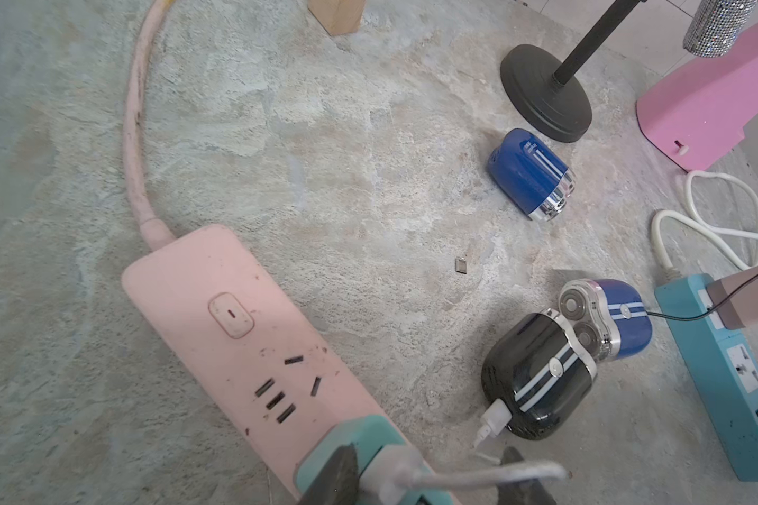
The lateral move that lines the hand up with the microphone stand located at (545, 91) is 12.0 cm to the right.
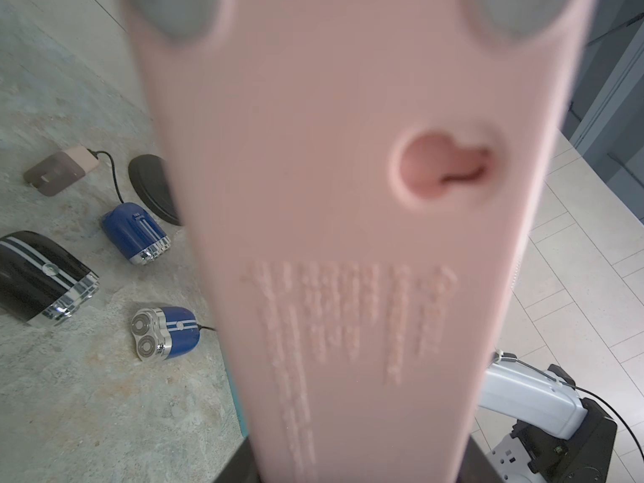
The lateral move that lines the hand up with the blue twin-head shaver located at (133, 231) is 26.1 cm to the left.
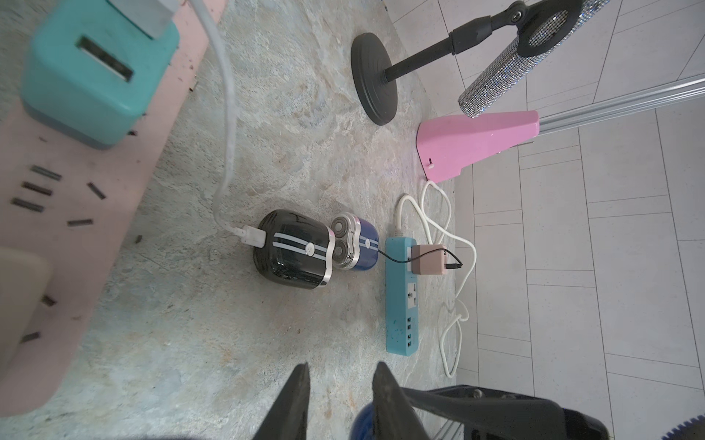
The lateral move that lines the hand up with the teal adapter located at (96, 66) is 8.2 cm to the left.
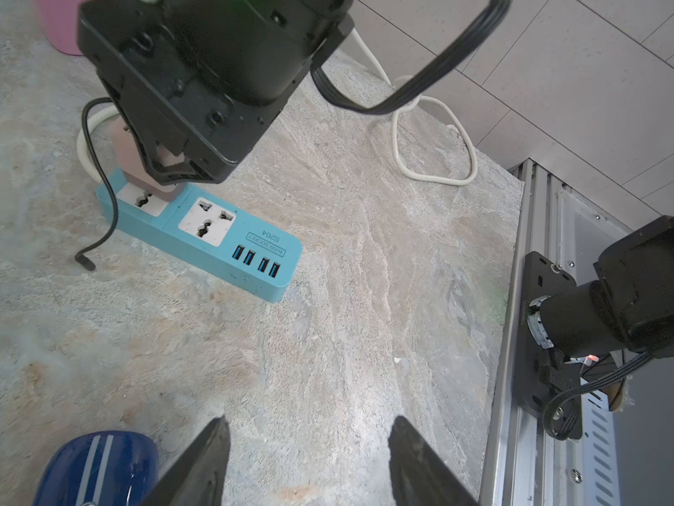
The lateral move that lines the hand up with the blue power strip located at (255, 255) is 4.2 cm to the left.
